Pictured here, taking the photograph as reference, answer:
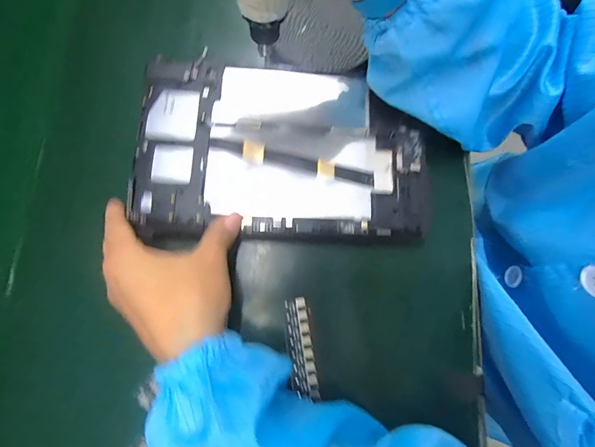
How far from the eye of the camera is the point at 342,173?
28.4cm

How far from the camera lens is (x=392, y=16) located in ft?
0.747

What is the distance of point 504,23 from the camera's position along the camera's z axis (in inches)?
9.47

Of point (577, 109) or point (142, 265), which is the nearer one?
point (142, 265)

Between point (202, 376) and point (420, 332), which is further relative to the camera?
point (420, 332)

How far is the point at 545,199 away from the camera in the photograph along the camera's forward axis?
0.281 meters

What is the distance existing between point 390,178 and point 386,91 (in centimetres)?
7.1

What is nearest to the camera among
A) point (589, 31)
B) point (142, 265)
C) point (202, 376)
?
point (202, 376)

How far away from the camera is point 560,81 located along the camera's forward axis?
0.842 ft

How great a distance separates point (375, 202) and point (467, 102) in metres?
0.106

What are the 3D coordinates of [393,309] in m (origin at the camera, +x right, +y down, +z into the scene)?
(0.086, 0.077, 0.296)

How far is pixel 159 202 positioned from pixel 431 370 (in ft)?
0.867

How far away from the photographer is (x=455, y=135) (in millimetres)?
282

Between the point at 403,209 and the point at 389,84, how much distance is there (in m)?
0.101

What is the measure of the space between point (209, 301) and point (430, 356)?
0.198 m

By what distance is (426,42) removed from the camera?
0.740 feet

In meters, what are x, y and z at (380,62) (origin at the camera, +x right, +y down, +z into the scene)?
(0.065, -0.127, 0.262)

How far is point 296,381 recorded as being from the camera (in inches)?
10.31

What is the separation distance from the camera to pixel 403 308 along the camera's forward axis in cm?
29.8

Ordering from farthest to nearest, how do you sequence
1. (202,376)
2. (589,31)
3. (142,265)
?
1. (589,31)
2. (142,265)
3. (202,376)

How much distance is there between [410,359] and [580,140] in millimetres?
216

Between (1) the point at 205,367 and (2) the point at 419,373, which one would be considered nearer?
(1) the point at 205,367

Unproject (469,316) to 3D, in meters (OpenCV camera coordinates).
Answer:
(0.149, 0.081, 0.289)
